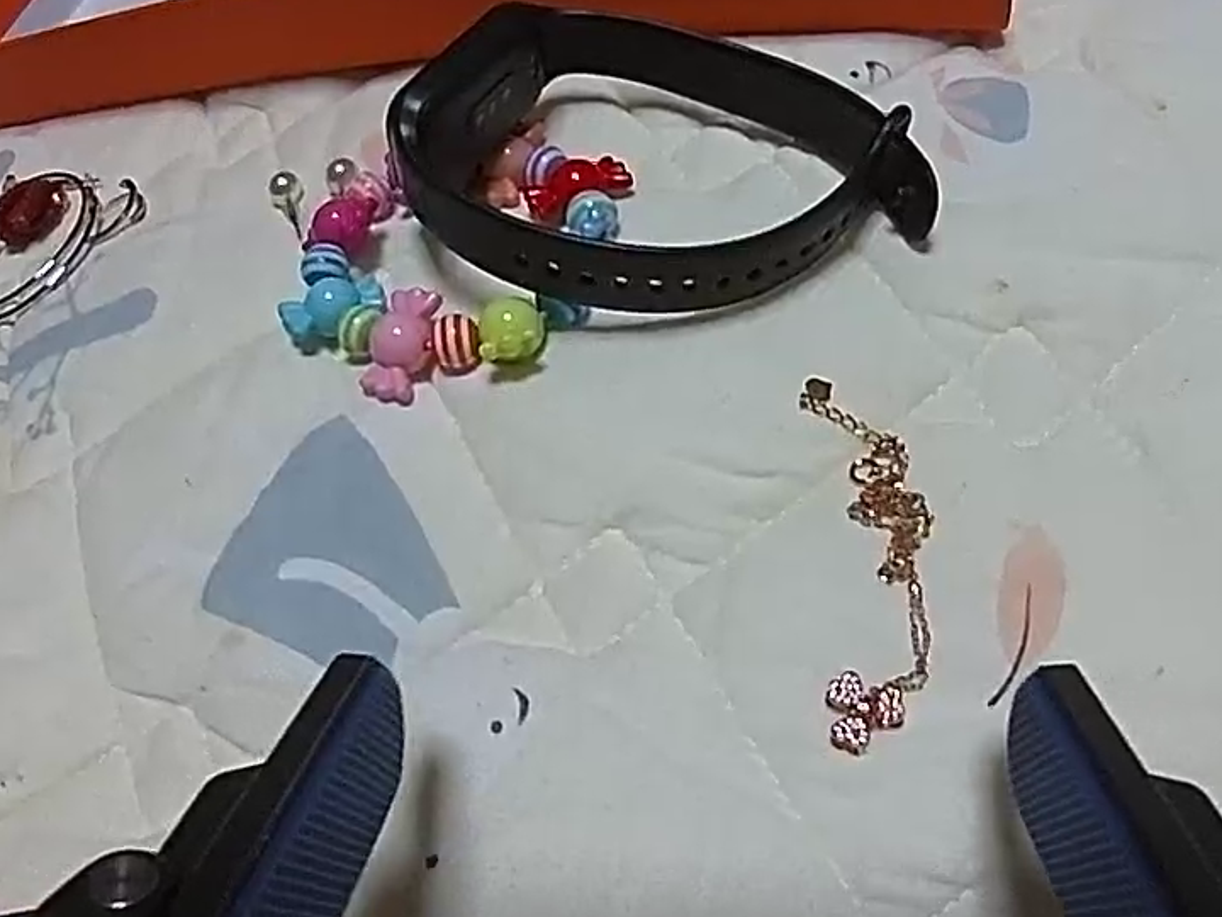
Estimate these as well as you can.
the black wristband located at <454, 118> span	4.0 inches.
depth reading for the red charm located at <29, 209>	9.0 inches.
